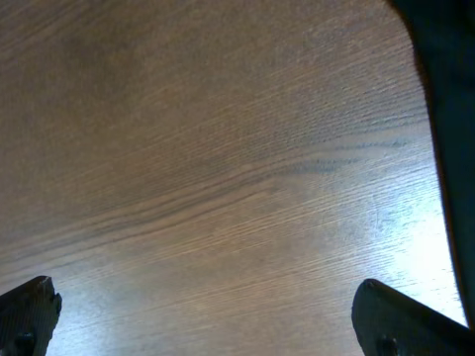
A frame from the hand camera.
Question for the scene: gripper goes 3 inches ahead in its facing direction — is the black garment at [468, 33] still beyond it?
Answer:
yes
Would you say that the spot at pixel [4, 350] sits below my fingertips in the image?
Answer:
Yes.
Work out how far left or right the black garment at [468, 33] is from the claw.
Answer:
Something like 6.4 inches right.
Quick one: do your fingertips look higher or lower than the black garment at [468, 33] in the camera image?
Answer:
The fingertips are lower in the camera image.
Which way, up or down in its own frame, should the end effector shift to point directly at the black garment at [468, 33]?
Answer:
Shift up.
